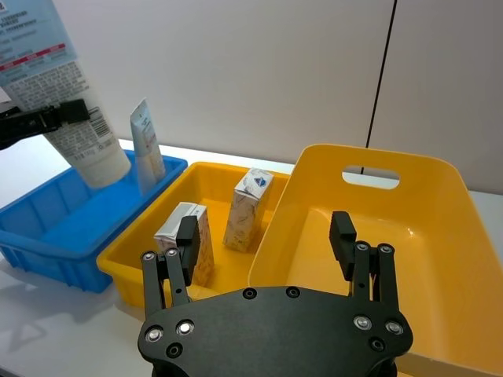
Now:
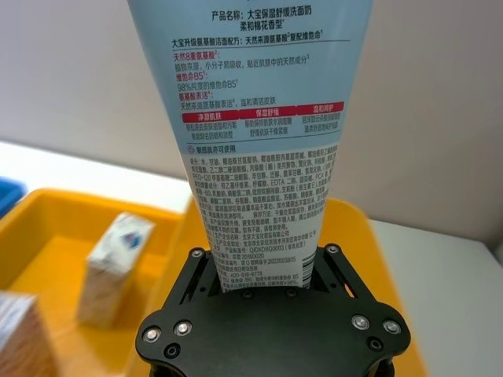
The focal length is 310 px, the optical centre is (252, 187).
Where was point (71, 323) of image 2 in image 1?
[220, 246]
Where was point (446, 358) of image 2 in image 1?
out of view
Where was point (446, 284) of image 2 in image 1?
out of view
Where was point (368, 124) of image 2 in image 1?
[454, 93]
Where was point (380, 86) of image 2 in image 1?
[461, 56]
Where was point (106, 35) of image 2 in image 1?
[234, 57]
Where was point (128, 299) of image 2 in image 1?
[256, 236]
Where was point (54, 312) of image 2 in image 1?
hidden
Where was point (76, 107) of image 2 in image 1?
[213, 113]
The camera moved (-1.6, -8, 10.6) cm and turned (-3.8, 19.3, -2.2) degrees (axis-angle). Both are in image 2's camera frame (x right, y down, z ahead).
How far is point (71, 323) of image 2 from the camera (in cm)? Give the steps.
Match in image 1: (220, 246)
Lens distortion: small
With the camera's turn undone = (220, 246) rotated by (3.8, -19.3, 2.2) degrees = (105, 226)
Parallax in y = 226 - 323 = -97 px
Pixels from centre = 226 - 187 = 39 px
Depth = (focal length × move down - pixels from centre × move ahead) / parallax = (310 × (-8) - 39 × 10.6) / (-97) = (-2480 - 413.4) / (-97) = -2893.4 / (-97) = 29.8 cm
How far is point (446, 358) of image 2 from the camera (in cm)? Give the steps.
Match in image 1: out of view, so can't triangulate
Estimated depth ≈ 33.6 cm
